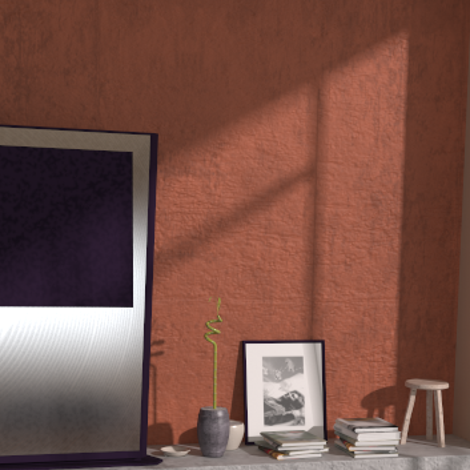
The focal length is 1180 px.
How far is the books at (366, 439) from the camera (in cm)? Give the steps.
Endpoints: (338, 439), (399, 438)
True size ~ 31.9 cm
Size in pixels = sqrt((399 - 338)**2 + (439 - 438)**2) = 61 px
Depth = focal length * true size / size in pixels = 1180 * 31.9 / 61 = 617.1 cm
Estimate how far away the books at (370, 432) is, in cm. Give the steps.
Endpoints: (333, 428), (400, 434)
True size ~ 35.1 cm
Size in pixels = sqrt((400 - 333)**2 + (434 - 428)**2) = 67 px
Depth = focal length * true size / size in pixels = 1180 * 35.1 / 67 = 618.2 cm
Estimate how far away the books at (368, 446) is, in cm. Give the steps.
Endpoints: (340, 443), (397, 450)
True size ~ 30.2 cm
Size in pixels = sqrt((397 - 340)**2 + (450 - 443)**2) = 57 px
Depth = focal length * true size / size in pixels = 1180 * 30.2 / 57 = 625.2 cm
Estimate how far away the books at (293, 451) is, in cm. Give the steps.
Endpoints: (258, 447), (328, 448)
True size ~ 36.3 cm
Size in pixels = sqrt((328 - 258)**2 + (448 - 447)**2) = 70 px
Depth = focal length * true size / size in pixels = 1180 * 36.3 / 70 = 611.9 cm
